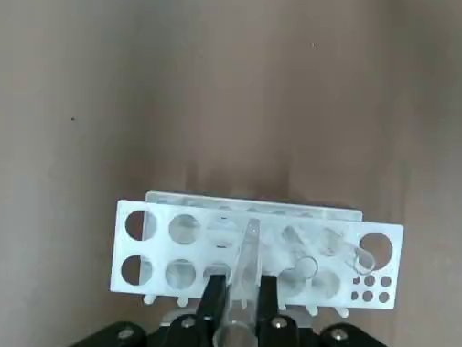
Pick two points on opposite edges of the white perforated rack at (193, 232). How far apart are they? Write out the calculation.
Actual span ≈ 22.1 cm
Opposite edges: (114, 244), (398, 269)
Apparent span = √((398 − 114)² + (269 − 244)²) = 285 px
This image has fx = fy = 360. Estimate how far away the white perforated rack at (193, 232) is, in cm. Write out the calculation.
Depth = focal length × actual span ÷ apparent span = 360 × 22.1 ÷ 285 = 27.9 cm
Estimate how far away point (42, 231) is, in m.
0.348
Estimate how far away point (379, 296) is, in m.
0.284
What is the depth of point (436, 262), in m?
0.388
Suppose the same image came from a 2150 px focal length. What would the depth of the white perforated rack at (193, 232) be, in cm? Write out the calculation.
Depth = focal length × actual span ÷ apparent span = 2150 × 22.1 ÷ 285 = 166.7 cm
